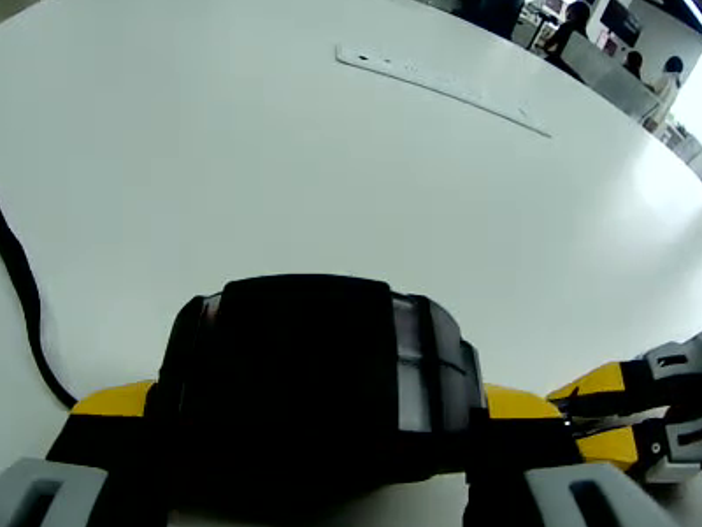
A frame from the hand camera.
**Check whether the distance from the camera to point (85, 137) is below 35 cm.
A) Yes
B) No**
A

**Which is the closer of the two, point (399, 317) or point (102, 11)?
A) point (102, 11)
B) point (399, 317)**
B

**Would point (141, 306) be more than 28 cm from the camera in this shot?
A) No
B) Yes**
A

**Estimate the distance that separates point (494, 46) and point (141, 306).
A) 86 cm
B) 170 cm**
A

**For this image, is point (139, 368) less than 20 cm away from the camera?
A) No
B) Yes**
B

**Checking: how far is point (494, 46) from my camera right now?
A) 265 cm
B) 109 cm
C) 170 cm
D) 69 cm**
D

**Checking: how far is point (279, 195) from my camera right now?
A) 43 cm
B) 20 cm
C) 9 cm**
B

